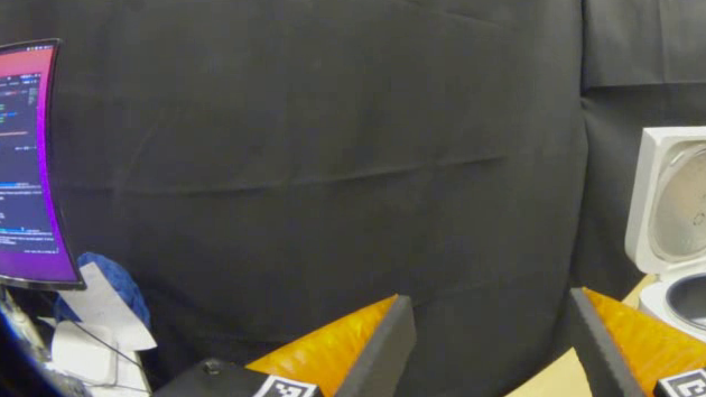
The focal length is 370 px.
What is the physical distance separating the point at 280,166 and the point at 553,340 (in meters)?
1.118

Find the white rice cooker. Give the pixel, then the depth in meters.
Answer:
(700,200), 0.351 meters

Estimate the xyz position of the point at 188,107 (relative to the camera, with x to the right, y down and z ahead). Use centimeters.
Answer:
(-29.1, -15.2, 55.0)

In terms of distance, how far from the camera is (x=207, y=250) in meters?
0.618

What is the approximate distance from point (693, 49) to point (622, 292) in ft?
3.014

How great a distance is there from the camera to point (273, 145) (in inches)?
24.79

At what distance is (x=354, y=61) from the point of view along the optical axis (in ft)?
2.143

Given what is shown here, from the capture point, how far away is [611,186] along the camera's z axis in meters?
0.904

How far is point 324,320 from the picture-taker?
2.408ft

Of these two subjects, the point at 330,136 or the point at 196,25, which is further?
the point at 330,136

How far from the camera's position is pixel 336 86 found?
25.61 inches

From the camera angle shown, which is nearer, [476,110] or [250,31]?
[250,31]

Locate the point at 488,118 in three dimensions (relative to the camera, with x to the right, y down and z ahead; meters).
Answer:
(0.335, -0.228, 0.828)

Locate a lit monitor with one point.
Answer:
(6,165)

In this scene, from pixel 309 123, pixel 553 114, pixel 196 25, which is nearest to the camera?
pixel 196 25

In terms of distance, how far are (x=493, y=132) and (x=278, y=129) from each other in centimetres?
54.1

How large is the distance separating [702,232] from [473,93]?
628 mm

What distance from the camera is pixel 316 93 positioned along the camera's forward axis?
2.093ft

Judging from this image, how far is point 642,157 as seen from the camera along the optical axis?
375 mm
